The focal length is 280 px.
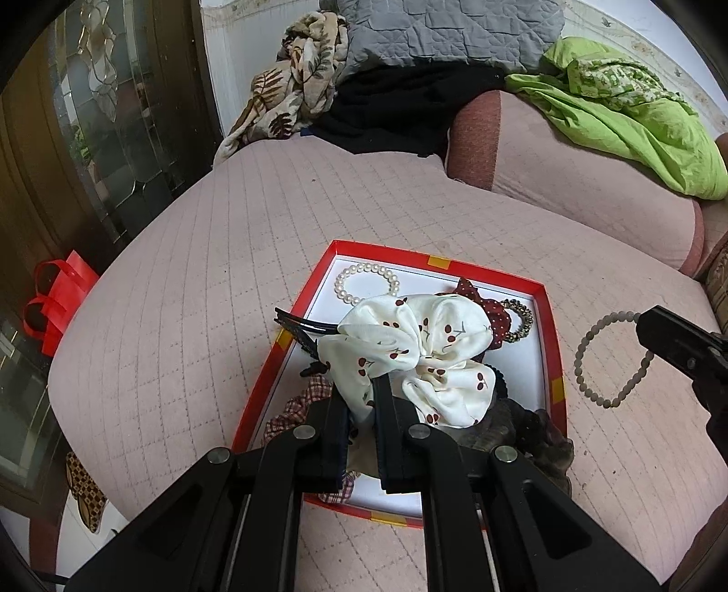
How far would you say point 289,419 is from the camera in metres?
0.19

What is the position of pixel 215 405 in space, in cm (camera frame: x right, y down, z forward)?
(-13.5, 9.3, 22.0)

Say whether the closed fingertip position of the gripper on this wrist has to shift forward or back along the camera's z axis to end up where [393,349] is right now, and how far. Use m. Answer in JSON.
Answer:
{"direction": "back", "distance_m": 0.019}

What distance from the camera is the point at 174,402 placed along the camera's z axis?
218mm

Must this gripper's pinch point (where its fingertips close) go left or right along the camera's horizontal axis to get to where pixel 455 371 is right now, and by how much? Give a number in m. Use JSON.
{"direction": "right", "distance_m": 0.040}

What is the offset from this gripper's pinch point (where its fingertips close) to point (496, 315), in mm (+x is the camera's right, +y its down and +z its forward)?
(127, -24, 112)

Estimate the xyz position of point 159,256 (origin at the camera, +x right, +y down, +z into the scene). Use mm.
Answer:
(-332, -78, 365)

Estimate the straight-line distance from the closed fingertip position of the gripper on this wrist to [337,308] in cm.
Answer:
15.9

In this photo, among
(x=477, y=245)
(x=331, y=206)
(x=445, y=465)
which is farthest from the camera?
(x=331, y=206)

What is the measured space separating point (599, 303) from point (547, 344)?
16.5cm

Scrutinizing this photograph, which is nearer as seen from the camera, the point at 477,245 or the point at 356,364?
the point at 356,364

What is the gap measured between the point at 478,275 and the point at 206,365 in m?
0.31

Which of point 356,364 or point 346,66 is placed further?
point 346,66

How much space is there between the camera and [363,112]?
52.2 centimetres

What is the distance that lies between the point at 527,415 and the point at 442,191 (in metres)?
0.41

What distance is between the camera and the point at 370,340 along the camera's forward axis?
0.370 feet

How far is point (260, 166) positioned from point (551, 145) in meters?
0.61

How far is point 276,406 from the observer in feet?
0.72

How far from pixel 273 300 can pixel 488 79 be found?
64.2 centimetres

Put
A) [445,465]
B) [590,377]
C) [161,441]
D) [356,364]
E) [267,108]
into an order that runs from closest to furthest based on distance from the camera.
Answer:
[445,465]
[356,364]
[161,441]
[590,377]
[267,108]

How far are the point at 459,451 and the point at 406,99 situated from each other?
2.111ft

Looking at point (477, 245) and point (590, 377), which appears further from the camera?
point (477, 245)

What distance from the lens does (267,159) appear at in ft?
1.78

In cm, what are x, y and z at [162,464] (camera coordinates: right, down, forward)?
(-18.4, 14.8, 17.7)

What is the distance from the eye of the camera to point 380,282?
307mm

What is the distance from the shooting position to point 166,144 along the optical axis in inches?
25.61

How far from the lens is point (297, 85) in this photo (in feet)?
1.72
